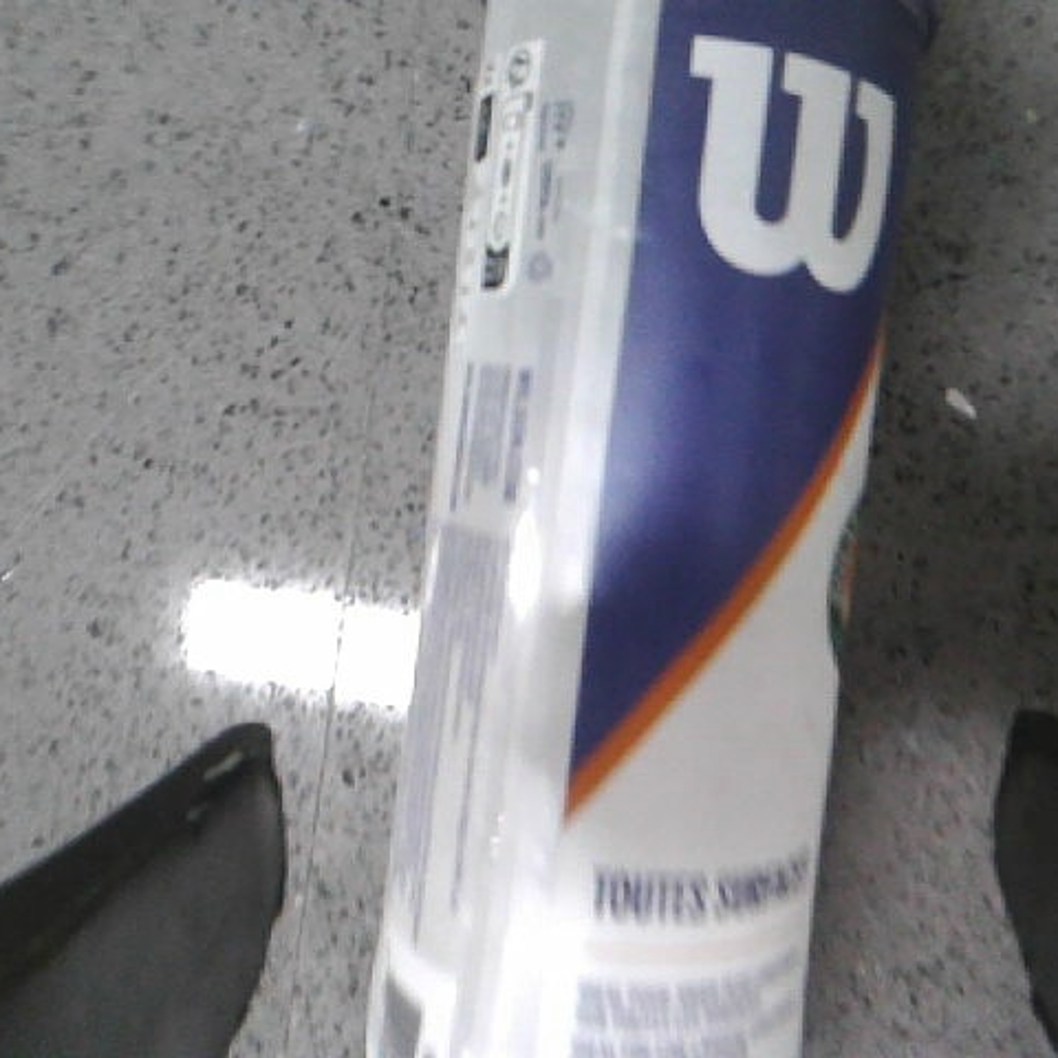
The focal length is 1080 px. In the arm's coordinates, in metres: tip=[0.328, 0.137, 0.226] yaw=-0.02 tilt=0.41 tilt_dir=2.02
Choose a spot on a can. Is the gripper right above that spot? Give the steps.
Can: at (695, 508)
Where the gripper would land: (725, 720)
Error right in the picture ≈ -0.003 m
Error up in the picture ≈ 0.031 m
Picture right, in the arm's axes = (cos(yaw), sin(yaw)) = (cos(-0.02), sin(-0.02)) = (1.000, -0.020)
Picture up, in the arm's axes = (-sin(yaw), cos(yaw)) = (0.020, 1.000)
Move = error right · picture right + error up · picture up = -0.003 · (1.000, -0.020) + 0.031 · (0.020, 1.000) = (-0.002, 0.031) m
Target = tip + move = (0.328, 0.137) + (-0.002, 0.031) = (0.326, 0.168) m
Length of the move = √((-0.002)² + 0.031²) = 0.031 m
Lined up (within 0.02 m)? 0.031 ≥ 0.02, so no
